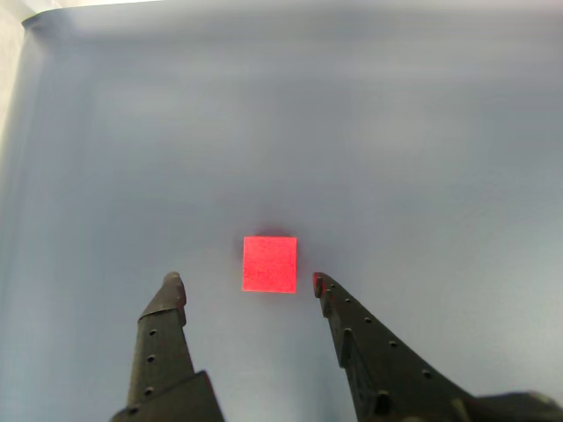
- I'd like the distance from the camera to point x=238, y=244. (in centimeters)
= 16.6
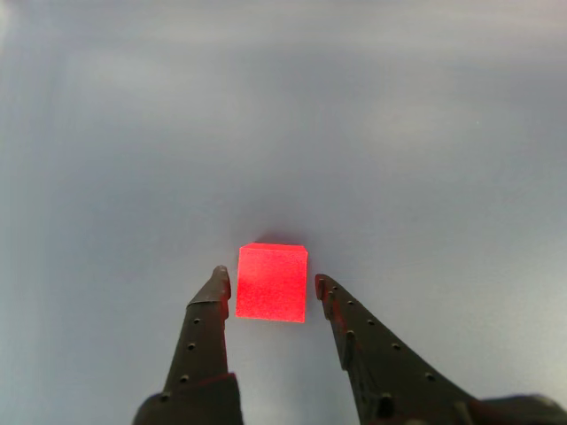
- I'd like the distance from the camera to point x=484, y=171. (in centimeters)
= 15.9
